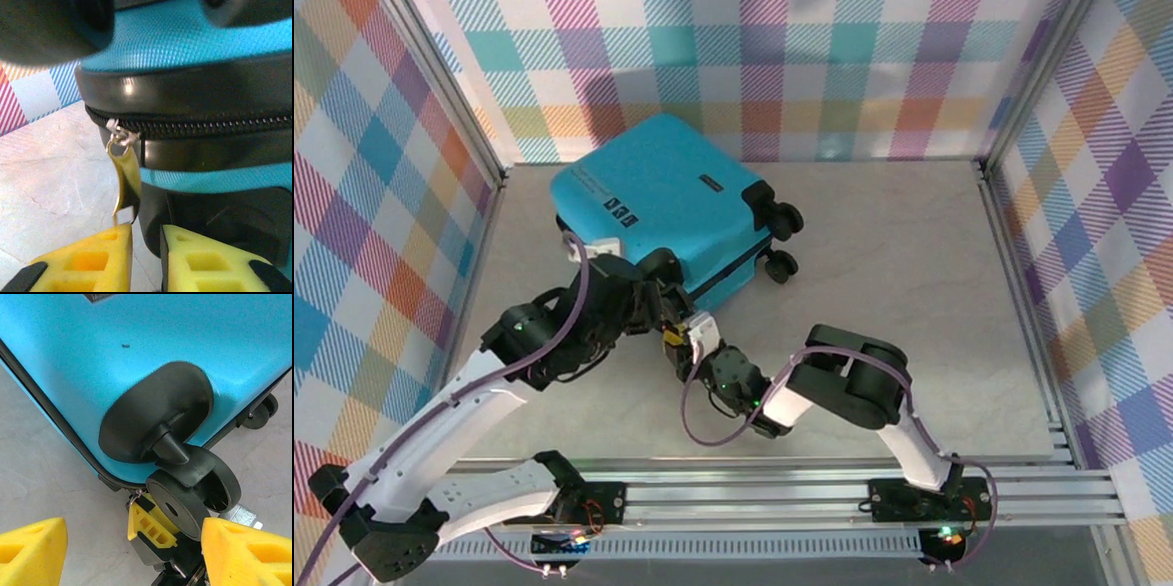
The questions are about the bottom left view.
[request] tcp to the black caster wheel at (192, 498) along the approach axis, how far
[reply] Approx. 2.1 inches.
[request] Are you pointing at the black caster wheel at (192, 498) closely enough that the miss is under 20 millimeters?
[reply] No
